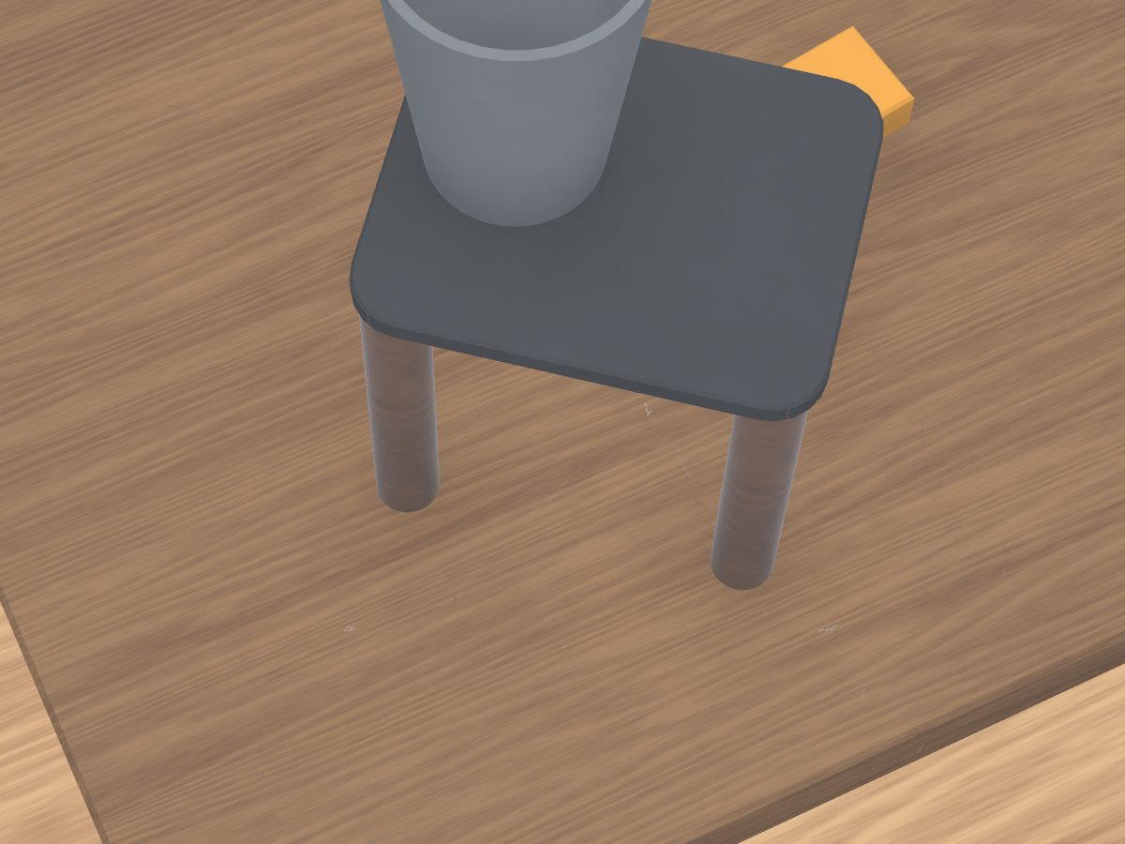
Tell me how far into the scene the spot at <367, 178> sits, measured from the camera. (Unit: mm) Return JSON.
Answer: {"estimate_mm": 855}
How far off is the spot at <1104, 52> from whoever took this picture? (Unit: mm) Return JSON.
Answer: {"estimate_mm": 881}
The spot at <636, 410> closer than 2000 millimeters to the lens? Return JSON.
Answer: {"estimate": true}
